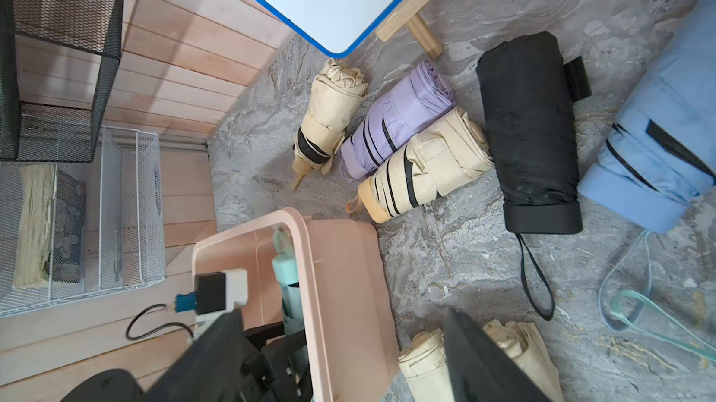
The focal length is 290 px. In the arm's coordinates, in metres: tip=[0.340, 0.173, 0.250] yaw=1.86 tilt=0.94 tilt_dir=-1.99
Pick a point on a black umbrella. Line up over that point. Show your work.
Black umbrella: pixel (530, 88)
Spot straight below the gripper: (537, 242)
Offset right in the picture: about 0.009 m, ignoring height (the point only appears left of the landing spot because of the viewpoint)
Offset up in the picture: about 0.121 m
Picture right, in the arm's axes = (cos(yaw), sin(yaw)) = (cos(1.86), sin(1.86)) = (-0.285, 0.958)
Picture up, in the arm's axes = (-sin(yaw), cos(yaw)) = (-0.958, -0.285)
Move = offset right * picture right + offset up * picture up = 0.009 * (-0.285, 0.958) + 0.121 * (-0.958, -0.285) = (-0.118, -0.026) m
Target = tip + move = (0.340, 0.173) + (-0.118, -0.026) = (0.222, 0.147) m
Length of the move = sqrt((-0.118)^2 + (-0.026)^2) = 0.121 m
Already lined up (within 0.02 m)? 0.121 >= 0.02, so no
